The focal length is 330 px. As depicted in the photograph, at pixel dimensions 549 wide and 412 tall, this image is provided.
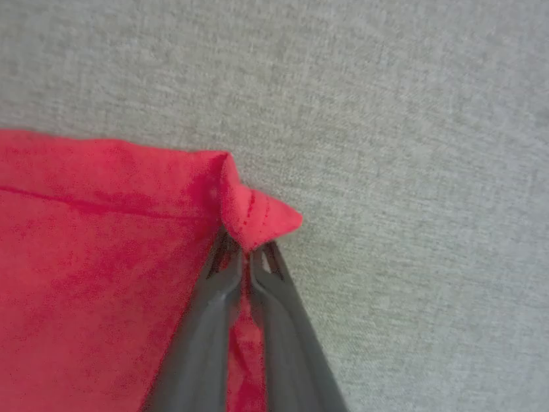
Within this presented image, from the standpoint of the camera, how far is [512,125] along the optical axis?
12.0 cm

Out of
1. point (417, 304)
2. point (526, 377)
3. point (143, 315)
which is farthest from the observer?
point (526, 377)

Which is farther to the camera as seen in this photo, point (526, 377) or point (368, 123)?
point (526, 377)

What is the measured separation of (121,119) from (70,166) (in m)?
0.019

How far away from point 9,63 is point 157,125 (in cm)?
4.1

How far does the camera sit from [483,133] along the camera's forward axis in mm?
117

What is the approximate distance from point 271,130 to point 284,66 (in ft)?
0.062

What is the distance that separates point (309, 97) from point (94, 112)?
0.202 feet

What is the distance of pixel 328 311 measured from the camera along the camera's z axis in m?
0.110

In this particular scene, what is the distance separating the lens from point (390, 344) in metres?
0.118

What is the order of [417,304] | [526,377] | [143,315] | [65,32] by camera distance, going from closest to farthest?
[65,32], [143,315], [417,304], [526,377]

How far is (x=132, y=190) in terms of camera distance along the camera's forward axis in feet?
0.284

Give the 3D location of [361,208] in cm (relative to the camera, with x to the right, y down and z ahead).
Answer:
(2.7, 0.1, 10.7)

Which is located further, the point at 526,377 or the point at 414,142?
the point at 526,377

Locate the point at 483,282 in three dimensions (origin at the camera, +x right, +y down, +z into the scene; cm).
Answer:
(7.4, 2.7, 12.5)

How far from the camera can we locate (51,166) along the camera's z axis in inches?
3.13

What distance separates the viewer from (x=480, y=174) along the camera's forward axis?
118 millimetres

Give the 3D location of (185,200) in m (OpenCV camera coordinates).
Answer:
(-0.025, -0.002, 0.091)

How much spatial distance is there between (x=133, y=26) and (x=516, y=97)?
0.126m

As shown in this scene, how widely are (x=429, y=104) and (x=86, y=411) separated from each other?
0.148 m

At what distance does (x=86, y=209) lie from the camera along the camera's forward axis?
8.7 cm

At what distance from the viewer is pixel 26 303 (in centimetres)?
8.7

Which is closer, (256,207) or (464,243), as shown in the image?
(256,207)
